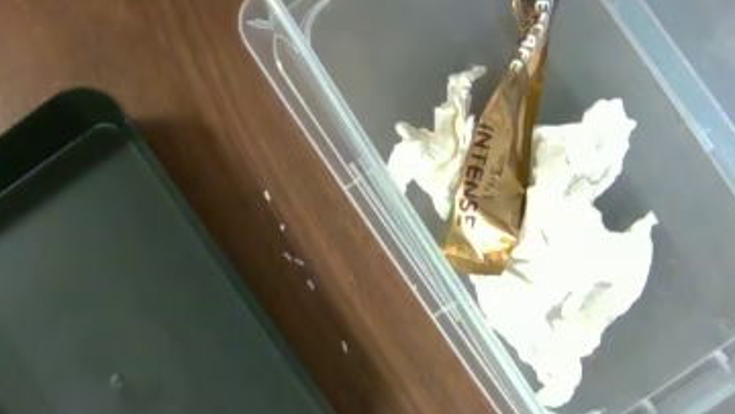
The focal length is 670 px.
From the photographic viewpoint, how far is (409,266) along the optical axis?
14.59 inches

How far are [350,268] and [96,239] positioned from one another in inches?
5.58

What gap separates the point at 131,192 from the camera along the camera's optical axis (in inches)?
14.12

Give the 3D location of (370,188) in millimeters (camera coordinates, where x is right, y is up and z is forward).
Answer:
(0, 9, 369)

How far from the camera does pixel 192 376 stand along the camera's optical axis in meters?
0.351

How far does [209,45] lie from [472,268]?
190mm

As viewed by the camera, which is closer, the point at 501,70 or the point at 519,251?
the point at 519,251

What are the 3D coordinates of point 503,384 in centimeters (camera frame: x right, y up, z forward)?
(7.3, -9.7, 36.4)

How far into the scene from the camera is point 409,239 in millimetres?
366

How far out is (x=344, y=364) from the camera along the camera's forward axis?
14.24 inches

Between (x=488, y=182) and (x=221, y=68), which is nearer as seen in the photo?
(x=488, y=182)

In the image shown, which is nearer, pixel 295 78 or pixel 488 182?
pixel 488 182

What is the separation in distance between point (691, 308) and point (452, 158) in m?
0.158

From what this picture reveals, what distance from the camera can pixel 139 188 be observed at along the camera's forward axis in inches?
14.15

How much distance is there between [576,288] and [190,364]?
0.210 meters

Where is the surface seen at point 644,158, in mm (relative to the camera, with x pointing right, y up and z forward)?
(150, 26, 386)

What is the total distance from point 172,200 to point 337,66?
11.8 cm

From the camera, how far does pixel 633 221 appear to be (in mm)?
382

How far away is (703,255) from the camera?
0.382 m

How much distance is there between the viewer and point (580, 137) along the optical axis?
0.359 metres

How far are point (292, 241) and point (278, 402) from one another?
89 mm
